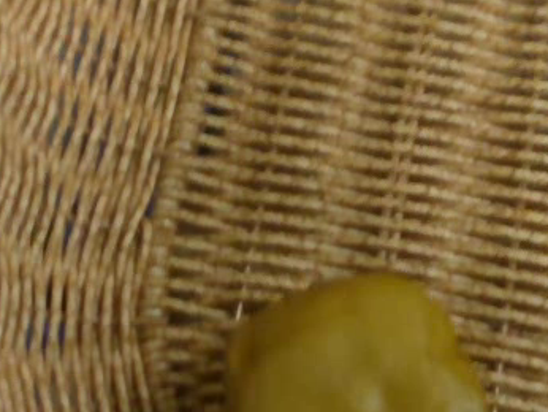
The distance between the camera and the surface at (415, 379) comes out to 20 cm.
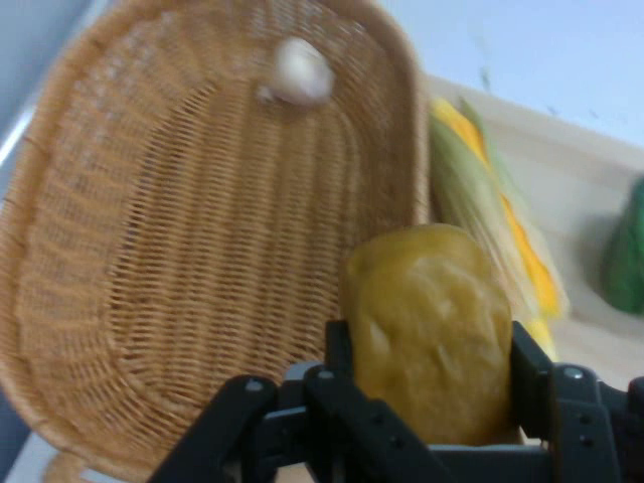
The distance between the camera and the surface at (575, 242) comes out to 41 cm.
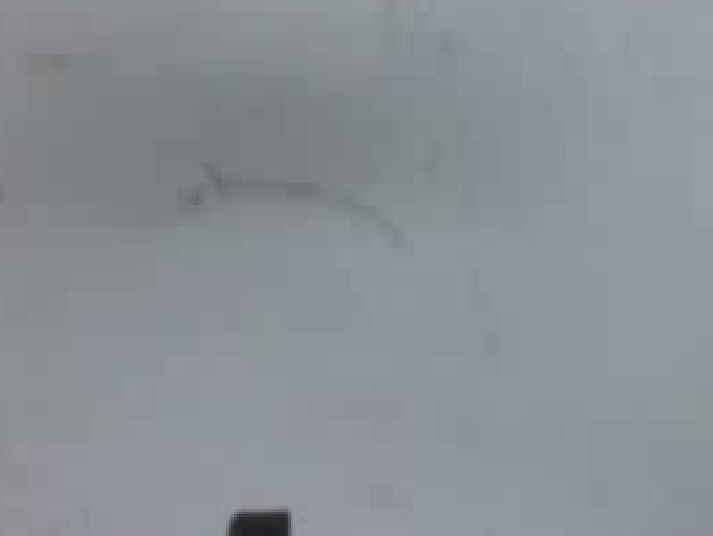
The distance between the camera and the surface at (119, 60) comes out to 38 cm.
